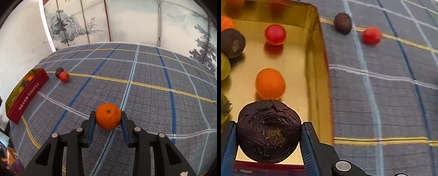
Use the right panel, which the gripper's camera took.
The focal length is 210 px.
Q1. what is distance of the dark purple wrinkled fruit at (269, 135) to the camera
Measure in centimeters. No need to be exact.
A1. The depth is 10cm.

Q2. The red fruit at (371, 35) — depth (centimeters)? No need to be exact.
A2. It's about 34cm away.

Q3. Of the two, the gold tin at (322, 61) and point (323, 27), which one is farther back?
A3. The farther one is point (323, 27).

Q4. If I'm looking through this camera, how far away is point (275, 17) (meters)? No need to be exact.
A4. 0.30m.

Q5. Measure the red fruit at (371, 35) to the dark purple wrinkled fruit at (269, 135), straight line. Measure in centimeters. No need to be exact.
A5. About 28cm.

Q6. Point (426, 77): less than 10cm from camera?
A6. nope

